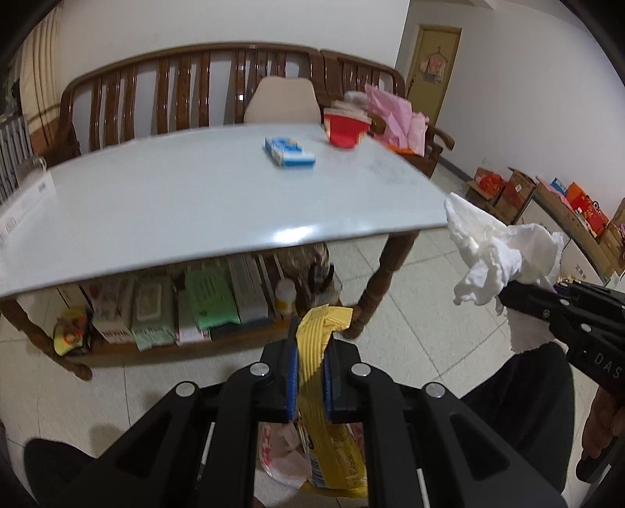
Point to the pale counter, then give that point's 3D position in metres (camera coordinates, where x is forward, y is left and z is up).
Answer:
(175,203), at (0.271, 0.176, 0.077)

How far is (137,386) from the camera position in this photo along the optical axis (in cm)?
50.4

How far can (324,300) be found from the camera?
22.98 inches

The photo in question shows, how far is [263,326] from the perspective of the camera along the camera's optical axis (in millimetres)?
535

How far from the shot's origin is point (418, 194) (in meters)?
0.386

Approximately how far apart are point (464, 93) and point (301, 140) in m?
2.797

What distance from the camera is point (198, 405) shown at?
0.061 metres

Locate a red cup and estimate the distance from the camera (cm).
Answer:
[345,129], 45.7 cm

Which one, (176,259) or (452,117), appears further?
(452,117)

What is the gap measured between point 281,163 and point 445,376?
826 mm

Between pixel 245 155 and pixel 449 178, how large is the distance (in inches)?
97.83

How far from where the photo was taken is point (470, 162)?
6.850 feet

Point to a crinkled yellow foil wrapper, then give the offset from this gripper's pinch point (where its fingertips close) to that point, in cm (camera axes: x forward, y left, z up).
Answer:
(312, 351), offset (-3.8, -0.1, -0.1)

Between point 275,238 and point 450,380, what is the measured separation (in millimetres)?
804

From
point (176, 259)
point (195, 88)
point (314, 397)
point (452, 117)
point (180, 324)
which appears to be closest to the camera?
point (314, 397)

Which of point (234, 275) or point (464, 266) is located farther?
point (464, 266)

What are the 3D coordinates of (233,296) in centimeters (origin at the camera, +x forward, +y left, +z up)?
(52.6, 17.8, -7.8)

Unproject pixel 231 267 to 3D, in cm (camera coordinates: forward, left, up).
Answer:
(57.1, 19.7, -1.1)

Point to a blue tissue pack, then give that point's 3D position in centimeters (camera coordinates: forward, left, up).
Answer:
[289,151], at (37.0, 3.6, 18.6)

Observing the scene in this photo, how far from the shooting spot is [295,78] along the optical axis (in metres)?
1.079

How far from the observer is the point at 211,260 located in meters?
0.237
